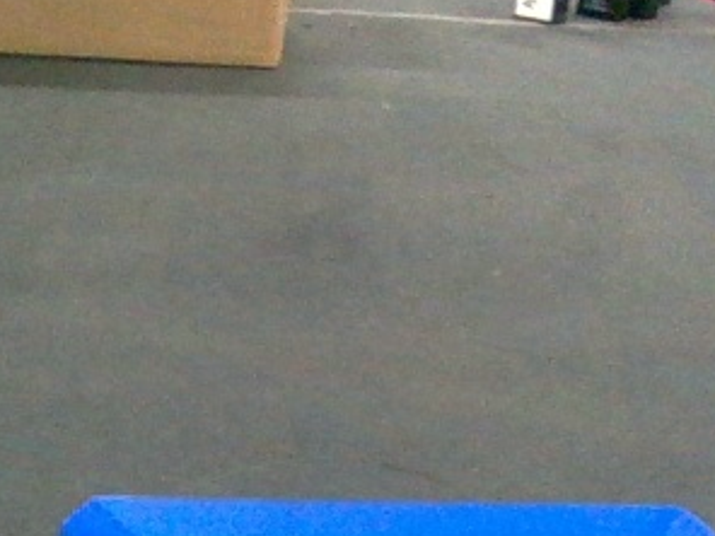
The distance from the camera to point column 460, row 300 is sixty-six centimetres.
The distance from the camera to point column 571, row 368 is fifty-eight centimetres.
The distance from the camera to point column 564, row 484 is forty-eight centimetres.
The distance from the camera to point column 648, row 148 is one hundred centimetres.
The distance from the camera to point column 457, row 426 is fifty-one centimetres.
